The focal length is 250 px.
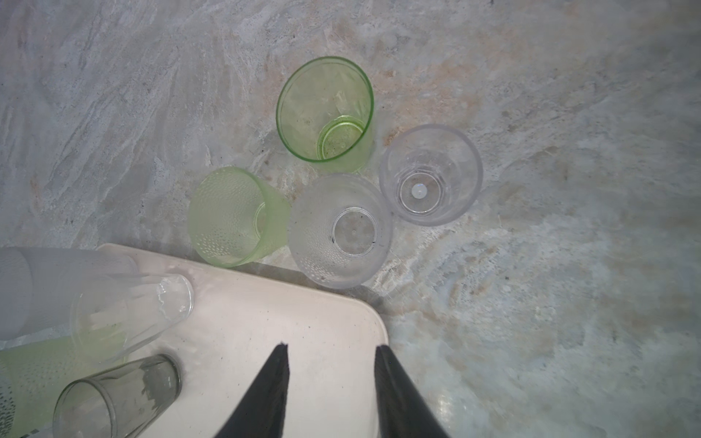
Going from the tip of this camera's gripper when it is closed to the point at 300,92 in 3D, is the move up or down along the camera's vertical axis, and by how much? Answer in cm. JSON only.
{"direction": "up", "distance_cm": 14.6}

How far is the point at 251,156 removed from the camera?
283mm

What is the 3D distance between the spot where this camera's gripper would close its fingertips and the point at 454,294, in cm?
16.5

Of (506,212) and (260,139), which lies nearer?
(506,212)

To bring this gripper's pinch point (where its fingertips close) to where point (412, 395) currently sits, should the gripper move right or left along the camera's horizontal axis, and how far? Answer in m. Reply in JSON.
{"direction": "right", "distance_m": 0.023}

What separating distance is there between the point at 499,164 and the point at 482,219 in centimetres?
4.7

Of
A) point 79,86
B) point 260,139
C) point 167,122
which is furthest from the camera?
point 79,86

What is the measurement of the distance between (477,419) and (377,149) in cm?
23.9

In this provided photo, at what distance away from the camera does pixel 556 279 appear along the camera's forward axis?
0.198 metres

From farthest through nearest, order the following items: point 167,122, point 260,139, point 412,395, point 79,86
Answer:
point 79,86
point 167,122
point 260,139
point 412,395

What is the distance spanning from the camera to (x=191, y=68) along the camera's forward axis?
31.5cm

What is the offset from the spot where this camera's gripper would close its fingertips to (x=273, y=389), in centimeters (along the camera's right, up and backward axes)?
(-1.6, 0.4, 2.3)

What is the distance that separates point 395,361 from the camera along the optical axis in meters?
0.082

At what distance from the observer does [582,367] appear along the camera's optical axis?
190 millimetres

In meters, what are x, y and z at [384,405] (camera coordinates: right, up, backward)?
(0.017, -0.058, -0.081)

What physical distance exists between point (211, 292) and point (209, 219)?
10.3cm

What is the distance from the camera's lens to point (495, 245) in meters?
0.212

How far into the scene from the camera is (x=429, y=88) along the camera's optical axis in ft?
0.775

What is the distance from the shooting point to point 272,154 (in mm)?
276

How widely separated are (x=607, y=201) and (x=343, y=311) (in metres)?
0.232

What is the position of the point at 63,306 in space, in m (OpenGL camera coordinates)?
(-0.255, -0.078, -0.232)

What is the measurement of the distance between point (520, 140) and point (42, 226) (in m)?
0.624

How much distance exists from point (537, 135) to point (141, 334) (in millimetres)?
382

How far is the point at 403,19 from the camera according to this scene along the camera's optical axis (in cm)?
24.7

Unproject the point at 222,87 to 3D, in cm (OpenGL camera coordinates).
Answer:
(-13.3, 15.1, -30.0)

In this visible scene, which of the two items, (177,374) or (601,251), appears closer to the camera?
(601,251)
